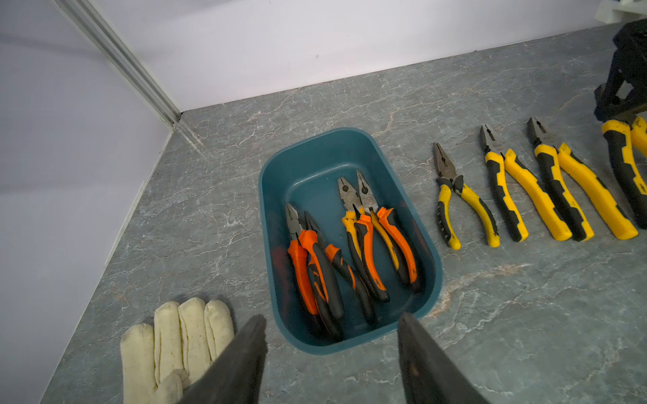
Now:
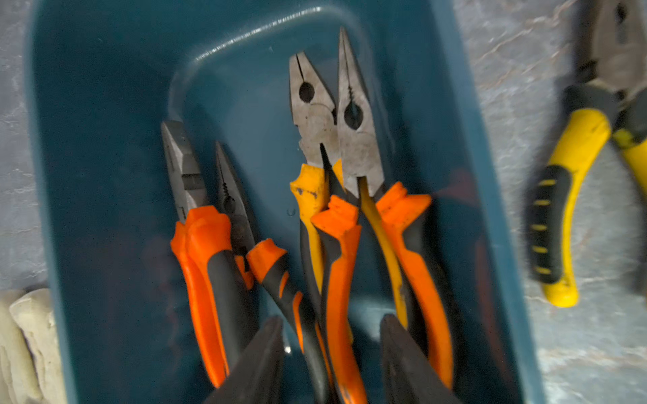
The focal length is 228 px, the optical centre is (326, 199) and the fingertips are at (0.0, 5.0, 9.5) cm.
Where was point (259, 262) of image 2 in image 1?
[330, 251]
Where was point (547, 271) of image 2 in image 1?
[447, 235]
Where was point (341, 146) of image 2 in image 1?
[361, 199]
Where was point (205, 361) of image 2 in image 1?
[303, 296]
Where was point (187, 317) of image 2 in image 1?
[293, 283]
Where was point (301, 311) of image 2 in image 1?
[352, 270]
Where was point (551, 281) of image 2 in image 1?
[448, 238]
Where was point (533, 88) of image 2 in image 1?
[427, 182]
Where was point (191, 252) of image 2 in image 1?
[304, 244]
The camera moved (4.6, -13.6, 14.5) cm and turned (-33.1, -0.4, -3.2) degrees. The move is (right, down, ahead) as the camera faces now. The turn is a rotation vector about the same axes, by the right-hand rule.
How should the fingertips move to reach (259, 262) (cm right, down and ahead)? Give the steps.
Match in image 1: (330, 251)
Lens distortion: small
With the camera's turn undone = (330, 251) rotated by (33.1, 0.4, 3.2) degrees = (333, 115)
Shift in y = 115 - 262 = -147 px
Pixels from centre = 115 - 199 = -84 px
Depth = (focal length * move down - pixels from centre * move ahead) / shift = (228 * (-13.6) - (-84) * 14.5) / (-147) = (-3100.8 - (-1218)) / (-147) = -1882.8 / (-147) = 12.8 cm
Right of the camera: about -3.8 cm
Down from the camera: about 3.3 cm
Offset = (right, down, depth) - fingertips = (-3.8, 3.3, 12.8) - (0.0, 5.0, 9.5) = (-3.8, -1.7, 3.3) cm
Between the fingers? no
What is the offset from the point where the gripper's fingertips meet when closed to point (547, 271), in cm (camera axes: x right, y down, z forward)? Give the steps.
Match in image 1: (447, 235)
Lens distortion: small
With the camera's turn undone = (447, 235) rotated by (33.1, 0.4, 3.2) degrees = (460, 105)
Shift in y = 105 - 271 = -166 px
Pixels from centre = 105 - 199 = -94 px
Depth = (focal length * move down - pixels from centre * move ahead) / shift = (228 * (-13.6) - (-94) * 14.5) / (-166) = (-3100.8 - (-1363)) / (-166) = -1737.8 / (-166) = 10.5 cm
Right of the camera: about 10.2 cm
Down from the camera: about 3.1 cm
Offset = (right, down, depth) - fingertips = (10.2, 3.1, 10.5) - (0.0, 5.0, 9.5) = (10.2, -1.9, 1.0) cm
Between the fingers? no
